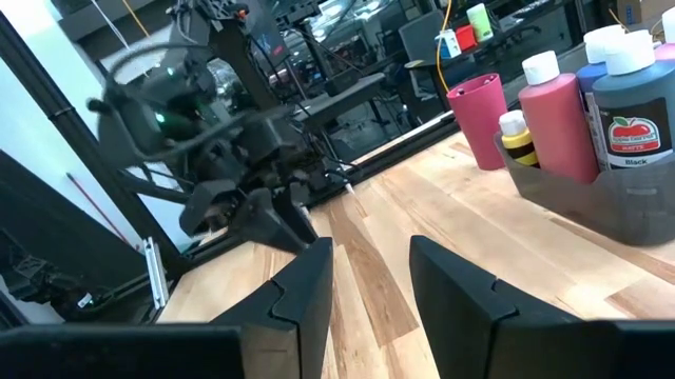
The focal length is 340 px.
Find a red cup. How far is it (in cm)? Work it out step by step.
Location: (477, 100)
Opposite edges: (470, 80), (499, 167)
Apparent size = √((499 − 470)² + (167 − 80)²) = 92 px
Real size ≈ 14.3 cm
Distance = focal length × real size / apparent size = 340 × 14.3 / 92 = 52.8 cm
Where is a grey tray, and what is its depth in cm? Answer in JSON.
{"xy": [622, 205], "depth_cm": 28.2}
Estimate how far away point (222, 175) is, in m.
0.355
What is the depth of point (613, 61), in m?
0.258
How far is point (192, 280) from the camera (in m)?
0.706
